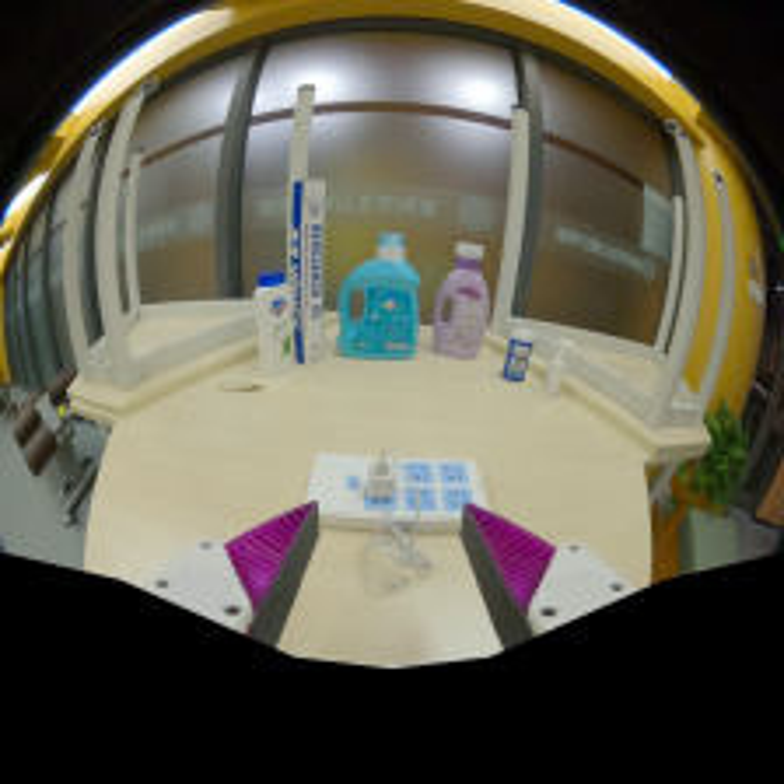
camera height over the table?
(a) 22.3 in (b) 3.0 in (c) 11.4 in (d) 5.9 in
c
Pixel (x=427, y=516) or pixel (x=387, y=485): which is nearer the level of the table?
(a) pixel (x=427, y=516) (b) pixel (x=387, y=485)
a
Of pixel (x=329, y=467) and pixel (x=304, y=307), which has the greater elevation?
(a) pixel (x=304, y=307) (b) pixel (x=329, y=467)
a
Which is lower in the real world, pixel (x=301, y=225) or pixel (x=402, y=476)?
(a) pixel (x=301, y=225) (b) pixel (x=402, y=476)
b
